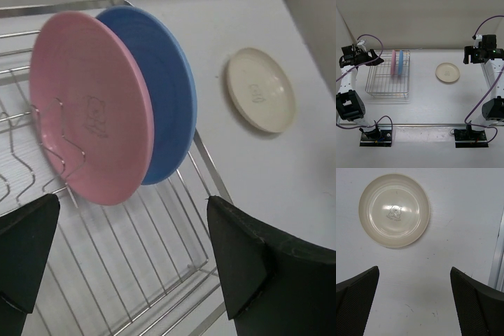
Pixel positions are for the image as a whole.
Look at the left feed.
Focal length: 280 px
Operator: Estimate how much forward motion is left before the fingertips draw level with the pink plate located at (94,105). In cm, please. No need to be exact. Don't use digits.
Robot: sixteen centimetres
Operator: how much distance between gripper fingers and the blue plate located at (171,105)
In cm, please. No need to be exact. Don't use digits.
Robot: sixteen centimetres
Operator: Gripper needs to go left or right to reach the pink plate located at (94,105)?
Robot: left
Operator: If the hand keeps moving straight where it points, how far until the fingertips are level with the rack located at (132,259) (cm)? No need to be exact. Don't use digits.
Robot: seven centimetres
